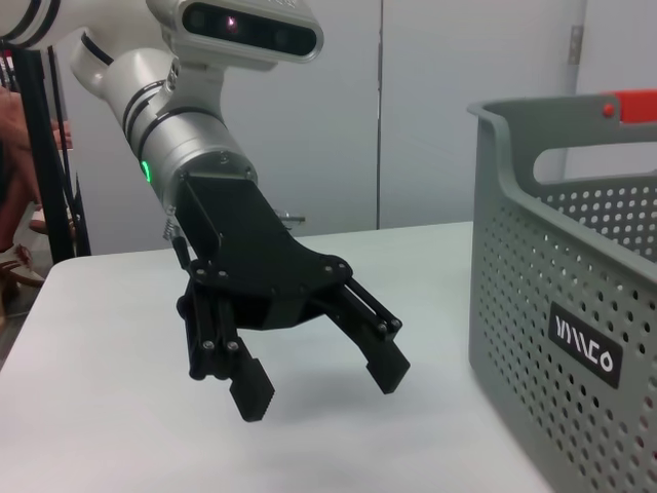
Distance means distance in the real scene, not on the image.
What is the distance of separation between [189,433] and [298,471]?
82 millimetres

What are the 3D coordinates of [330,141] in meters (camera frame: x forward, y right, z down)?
(0.817, -0.007, -0.143)

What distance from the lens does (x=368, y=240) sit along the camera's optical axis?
0.718 meters

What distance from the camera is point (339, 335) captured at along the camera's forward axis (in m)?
0.520

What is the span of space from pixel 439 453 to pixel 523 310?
104mm

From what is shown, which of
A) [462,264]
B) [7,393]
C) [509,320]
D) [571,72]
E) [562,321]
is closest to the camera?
[562,321]

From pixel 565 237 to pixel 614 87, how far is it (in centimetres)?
49.1

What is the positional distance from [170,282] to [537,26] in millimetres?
543

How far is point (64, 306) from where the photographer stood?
583 mm

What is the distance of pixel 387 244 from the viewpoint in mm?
707

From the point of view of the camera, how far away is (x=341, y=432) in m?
0.406

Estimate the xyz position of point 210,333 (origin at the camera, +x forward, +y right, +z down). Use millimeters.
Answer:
(290, -58, 39)

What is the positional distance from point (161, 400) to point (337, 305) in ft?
0.592

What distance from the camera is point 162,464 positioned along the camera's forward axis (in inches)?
15.07

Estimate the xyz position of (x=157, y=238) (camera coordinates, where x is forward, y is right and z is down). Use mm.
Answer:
(857, -244, -16)

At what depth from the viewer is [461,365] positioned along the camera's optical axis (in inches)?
18.72

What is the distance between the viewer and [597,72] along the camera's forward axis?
2.436 ft

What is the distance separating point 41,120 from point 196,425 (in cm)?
83.2

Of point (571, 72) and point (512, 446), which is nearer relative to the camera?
point (512, 446)

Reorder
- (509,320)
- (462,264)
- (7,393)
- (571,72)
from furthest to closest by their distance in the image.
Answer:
(571,72) → (462,264) → (7,393) → (509,320)

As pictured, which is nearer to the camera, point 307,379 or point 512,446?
point 512,446

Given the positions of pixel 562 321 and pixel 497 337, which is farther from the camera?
pixel 497 337

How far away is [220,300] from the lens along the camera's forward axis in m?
0.302
